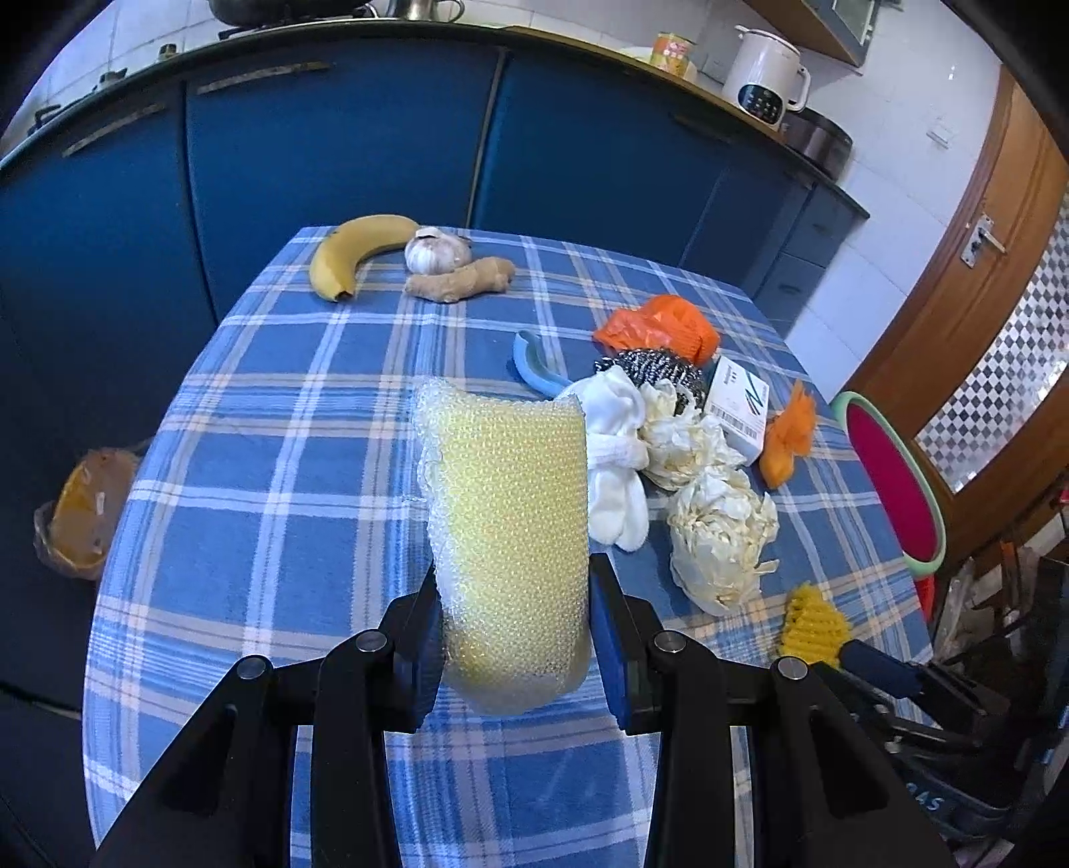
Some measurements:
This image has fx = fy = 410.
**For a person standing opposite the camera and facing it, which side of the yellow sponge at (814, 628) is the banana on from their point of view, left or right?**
Right.

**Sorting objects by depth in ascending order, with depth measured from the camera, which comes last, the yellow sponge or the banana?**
The banana.

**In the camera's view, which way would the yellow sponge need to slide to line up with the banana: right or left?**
Left.

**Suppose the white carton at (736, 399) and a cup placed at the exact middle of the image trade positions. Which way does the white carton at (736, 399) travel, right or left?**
Left.

